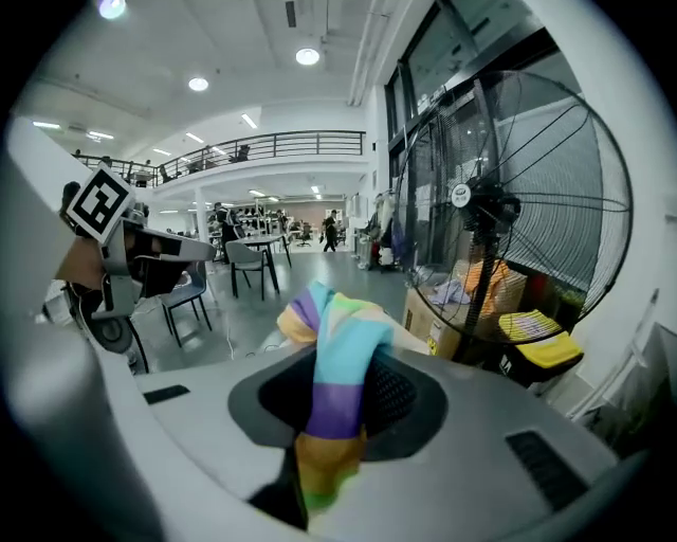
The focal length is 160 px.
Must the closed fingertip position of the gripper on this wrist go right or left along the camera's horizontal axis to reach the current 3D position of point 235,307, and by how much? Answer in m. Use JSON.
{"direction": "left", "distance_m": 1.293}

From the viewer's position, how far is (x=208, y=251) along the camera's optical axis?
0.619 ft

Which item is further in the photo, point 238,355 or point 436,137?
point 436,137

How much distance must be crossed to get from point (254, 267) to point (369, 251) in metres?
2.065

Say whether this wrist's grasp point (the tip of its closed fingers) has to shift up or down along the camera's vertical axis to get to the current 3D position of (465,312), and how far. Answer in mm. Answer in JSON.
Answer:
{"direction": "down", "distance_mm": 227}

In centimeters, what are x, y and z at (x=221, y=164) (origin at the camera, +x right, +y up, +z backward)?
(-383.5, 329.1, -394.6)

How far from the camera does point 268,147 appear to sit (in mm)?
3967

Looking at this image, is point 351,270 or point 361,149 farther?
point 361,149

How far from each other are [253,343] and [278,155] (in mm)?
5054

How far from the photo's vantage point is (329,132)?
394.6 centimetres

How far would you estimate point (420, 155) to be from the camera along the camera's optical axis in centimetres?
213.1

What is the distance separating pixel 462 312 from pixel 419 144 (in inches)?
105.69

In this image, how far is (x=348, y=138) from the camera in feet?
13.094

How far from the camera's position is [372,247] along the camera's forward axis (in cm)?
308.8

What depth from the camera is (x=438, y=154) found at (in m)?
1.654

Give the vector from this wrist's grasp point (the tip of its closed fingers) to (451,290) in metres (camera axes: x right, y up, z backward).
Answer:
(0.749, -0.110, -0.830)

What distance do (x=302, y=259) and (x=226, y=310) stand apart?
2499mm

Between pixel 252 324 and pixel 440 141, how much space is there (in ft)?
10.289

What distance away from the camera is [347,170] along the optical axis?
4.205 metres

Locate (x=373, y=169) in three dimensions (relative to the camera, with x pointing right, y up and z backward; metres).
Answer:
(0.845, 2.405, -3.595)

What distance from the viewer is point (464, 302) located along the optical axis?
877mm

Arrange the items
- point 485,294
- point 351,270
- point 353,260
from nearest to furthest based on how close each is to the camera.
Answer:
point 485,294 → point 351,270 → point 353,260

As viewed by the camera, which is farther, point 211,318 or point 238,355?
point 211,318

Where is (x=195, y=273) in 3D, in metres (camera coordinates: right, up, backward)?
(-1.384, -0.072, -1.217)

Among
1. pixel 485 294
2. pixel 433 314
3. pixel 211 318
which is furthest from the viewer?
pixel 211 318

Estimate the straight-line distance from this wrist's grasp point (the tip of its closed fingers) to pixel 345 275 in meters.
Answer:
2.767

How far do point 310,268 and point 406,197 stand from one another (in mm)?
2331
